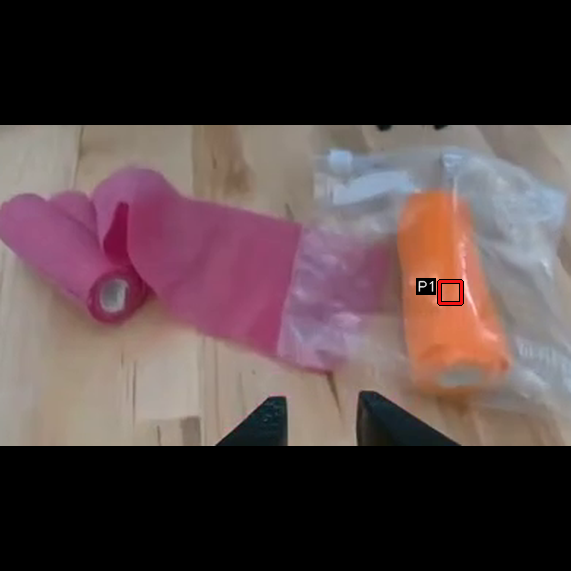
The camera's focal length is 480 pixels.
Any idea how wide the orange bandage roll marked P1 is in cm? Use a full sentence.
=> The real-world width of the orange bandage roll marked P1 is close to 4.1 cm.
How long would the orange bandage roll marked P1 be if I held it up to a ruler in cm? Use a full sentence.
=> Judging from the image, the orange bandage roll marked P1 is about 10.9 cm long.
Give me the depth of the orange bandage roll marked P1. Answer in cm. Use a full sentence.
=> The distance between the lens and the orange bandage roll marked P1 is 22.9 cm.
